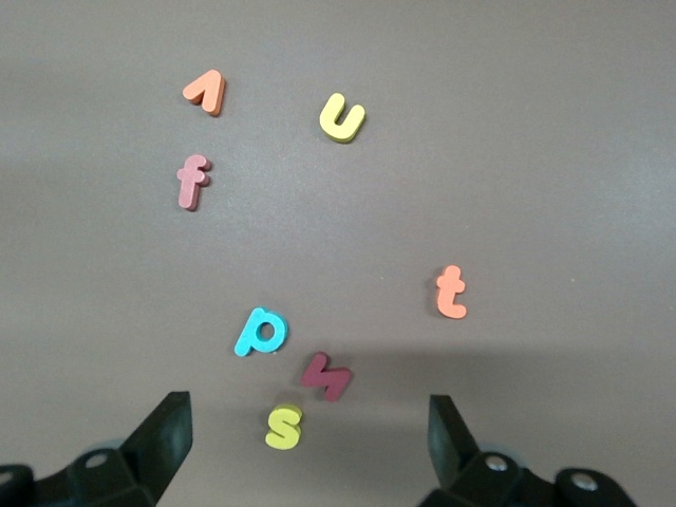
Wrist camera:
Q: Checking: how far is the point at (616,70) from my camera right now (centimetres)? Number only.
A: 25.0
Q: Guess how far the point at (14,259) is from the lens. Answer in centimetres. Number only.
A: 25.9
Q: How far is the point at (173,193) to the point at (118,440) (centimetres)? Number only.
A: 15.9
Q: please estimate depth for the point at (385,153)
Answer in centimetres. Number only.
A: 25.3
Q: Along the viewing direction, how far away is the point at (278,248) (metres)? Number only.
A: 0.254
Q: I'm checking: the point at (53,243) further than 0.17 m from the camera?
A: Yep.
